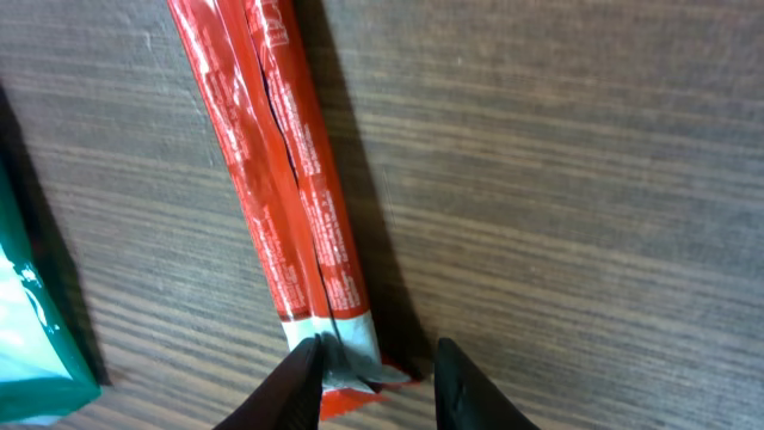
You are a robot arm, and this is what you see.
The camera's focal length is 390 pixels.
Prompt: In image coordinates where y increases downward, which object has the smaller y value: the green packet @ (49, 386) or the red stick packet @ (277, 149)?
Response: the red stick packet

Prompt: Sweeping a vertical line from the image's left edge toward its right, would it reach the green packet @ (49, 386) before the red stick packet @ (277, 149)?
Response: yes

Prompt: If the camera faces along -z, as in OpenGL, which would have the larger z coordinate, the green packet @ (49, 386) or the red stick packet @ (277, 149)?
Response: the red stick packet

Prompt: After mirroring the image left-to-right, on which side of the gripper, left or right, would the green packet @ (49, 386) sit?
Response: right

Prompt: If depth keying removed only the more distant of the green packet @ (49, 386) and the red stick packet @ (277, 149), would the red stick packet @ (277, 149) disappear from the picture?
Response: no

